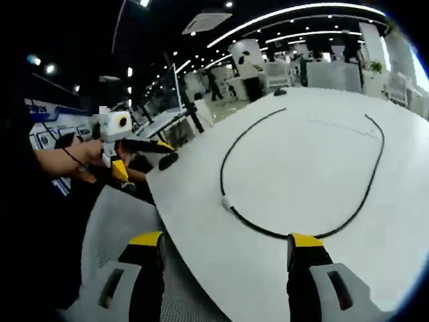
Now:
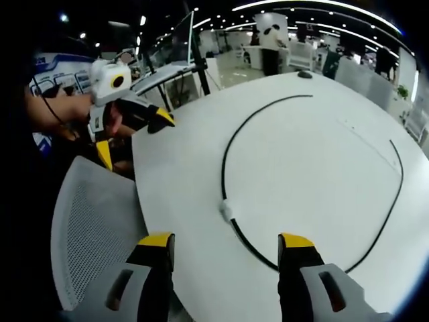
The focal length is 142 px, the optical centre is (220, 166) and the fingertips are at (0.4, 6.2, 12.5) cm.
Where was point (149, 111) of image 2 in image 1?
[150, 144]
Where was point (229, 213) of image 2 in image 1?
[228, 203]
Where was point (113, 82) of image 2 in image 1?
[119, 122]
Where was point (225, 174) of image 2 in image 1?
[223, 181]
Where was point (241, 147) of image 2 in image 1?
[234, 163]
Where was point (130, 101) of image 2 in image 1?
[133, 140]
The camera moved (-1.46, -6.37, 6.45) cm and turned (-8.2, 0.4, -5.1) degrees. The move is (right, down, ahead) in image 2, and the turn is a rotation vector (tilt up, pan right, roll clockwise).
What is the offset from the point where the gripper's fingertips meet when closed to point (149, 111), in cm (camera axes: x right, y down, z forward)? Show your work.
Same point in image 1: (150, 144)
Lens distortion: too large to triangulate
Estimated depth ≈ 23.9 cm
Right of the camera ≈ -14.1 cm
Down from the camera ≈ -10.8 cm
From the fingertips = (right, down, depth) - fingertips = (-14.1, -10.8, 23.9) - (0.4, 6.2, 12.5) = (-14.5, -17.0, 11.4) cm
Between the fingers? no
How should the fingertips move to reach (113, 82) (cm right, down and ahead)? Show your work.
Same point in image 1: (119, 122)
Lens distortion: too large to triangulate
Estimated depth ≈ 14.9 cm
Right of the camera ≈ -17.4 cm
Down from the camera ≈ -13.7 cm
From the fingertips = (right, down, depth) - fingertips = (-17.4, -13.7, 14.9) - (0.4, 6.2, 12.5) = (-17.8, -19.9, 2.4) cm
Between the fingers? no
